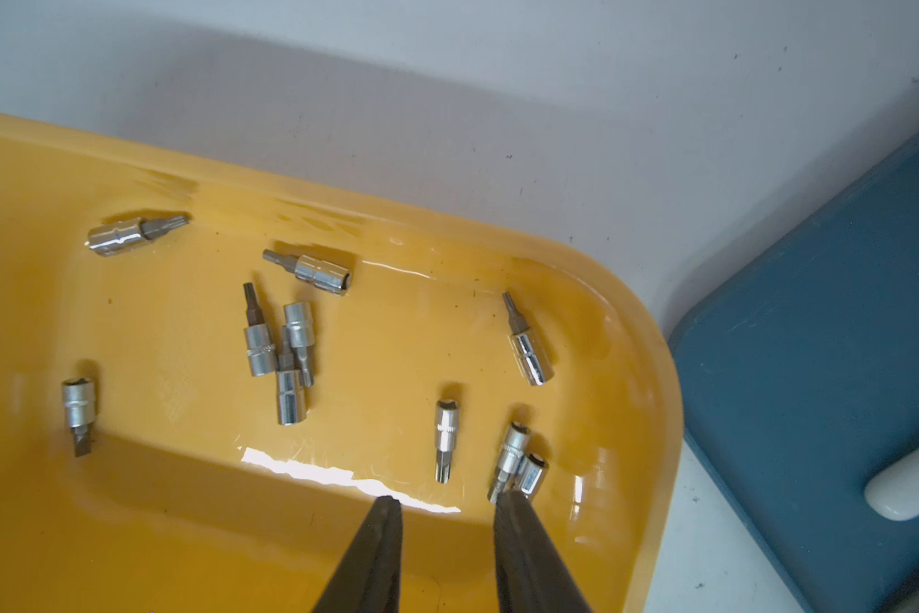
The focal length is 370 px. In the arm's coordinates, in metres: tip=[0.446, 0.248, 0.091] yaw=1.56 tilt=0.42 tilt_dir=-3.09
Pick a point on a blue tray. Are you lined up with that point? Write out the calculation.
Blue tray: pixel (819, 349)
Going straight down, the gripper lands at: (425, 402)
Error right in the picture ≈ 0.170 m
Error up in the picture ≈ 0.025 m
Picture right, in the arm's axes = (cos(yaw), sin(yaw)) = (cos(1.56), sin(1.56)) = (0.011, 1.000)
Picture up, in the arm's axes = (-sin(yaw), cos(yaw)) = (-1.000, 0.011)
Move = error right * picture right + error up * picture up = 0.170 * (0.011, 1.000) + 0.025 * (-1.000, 0.011) = (-0.023, 0.170) m
Goal = tip + move = (0.446, 0.248) + (-0.023, 0.170) = (0.423, 0.418) m
Distance to move = sqrt((-0.023)^2 + 0.170^2) = 0.172 m
Lined up (within 0.02 m)? 0.172 >= 0.02, so no
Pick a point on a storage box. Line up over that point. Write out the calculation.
Storage box: pixel (33, 131)
Going straight down, the gripper lands at: (425, 402)
Error right in the picture ≈ -0.109 m
Error up in the picture ≈ 0.089 m
Picture right, in the arm's axes = (cos(yaw), sin(yaw)) = (cos(1.56), sin(1.56)) = (0.011, 1.000)
Picture up, in the arm's axes = (-sin(yaw), cos(yaw)) = (-1.000, 0.011)
Move = error right * picture right + error up * picture up = -0.109 * (0.011, 1.000) + 0.089 * (-1.000, 0.011) = (-0.090, -0.108) m
Goal = tip + move = (0.446, 0.248) + (-0.090, -0.108) = (0.356, 0.140) m
Distance to move = sqrt((-0.090)^2 + (-0.108)^2) = 0.141 m
Lined up already (within 0.02 m)? 0.141 >= 0.02, so no
